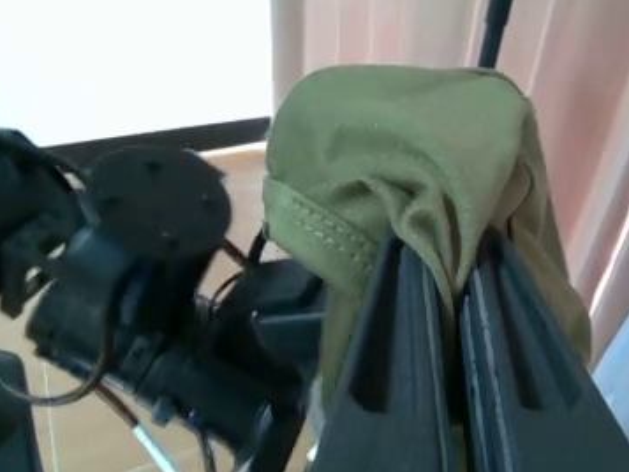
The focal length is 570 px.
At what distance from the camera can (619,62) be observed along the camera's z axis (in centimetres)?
58.1

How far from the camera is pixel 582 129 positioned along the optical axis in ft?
2.124

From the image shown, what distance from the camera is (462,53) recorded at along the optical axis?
80.5 centimetres

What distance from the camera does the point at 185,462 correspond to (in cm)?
108.0

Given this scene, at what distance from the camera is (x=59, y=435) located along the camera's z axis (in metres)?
1.130

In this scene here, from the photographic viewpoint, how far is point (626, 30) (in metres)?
0.560
